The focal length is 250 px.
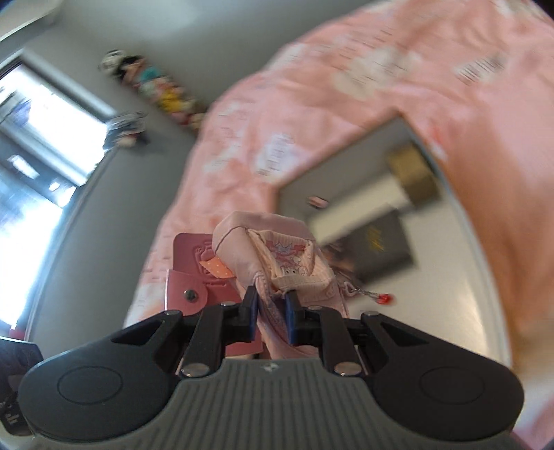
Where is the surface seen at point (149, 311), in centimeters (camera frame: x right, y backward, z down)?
(-25.7, -48.4, 16.2)

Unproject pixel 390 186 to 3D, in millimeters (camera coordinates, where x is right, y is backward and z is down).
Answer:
(164, -334, -66)

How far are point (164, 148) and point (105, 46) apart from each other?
1.196m

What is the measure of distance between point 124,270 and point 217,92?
64.00 inches

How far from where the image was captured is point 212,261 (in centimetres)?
17.7

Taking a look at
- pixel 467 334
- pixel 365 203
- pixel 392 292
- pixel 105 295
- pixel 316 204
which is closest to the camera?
pixel 467 334

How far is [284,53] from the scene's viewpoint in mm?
977

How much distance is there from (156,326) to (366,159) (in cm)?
33.1

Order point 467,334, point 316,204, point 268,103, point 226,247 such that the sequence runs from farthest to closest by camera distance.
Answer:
1. point 268,103
2. point 316,204
3. point 467,334
4. point 226,247

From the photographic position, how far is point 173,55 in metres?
1.655

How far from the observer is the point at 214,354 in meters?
0.062

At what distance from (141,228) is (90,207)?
385 mm

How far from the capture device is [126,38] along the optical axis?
4.749 ft

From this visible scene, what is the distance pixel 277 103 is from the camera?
0.594 metres

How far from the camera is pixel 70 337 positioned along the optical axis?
1.003m

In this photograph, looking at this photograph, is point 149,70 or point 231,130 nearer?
point 231,130

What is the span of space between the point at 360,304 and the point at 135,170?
1.819 m

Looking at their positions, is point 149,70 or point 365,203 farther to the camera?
point 149,70

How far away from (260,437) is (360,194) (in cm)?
37.0

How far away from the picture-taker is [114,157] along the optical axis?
5.061 ft

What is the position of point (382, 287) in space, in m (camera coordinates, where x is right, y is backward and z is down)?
(0.141, -0.307, 0.068)

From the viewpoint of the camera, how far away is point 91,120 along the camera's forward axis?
155.1 centimetres
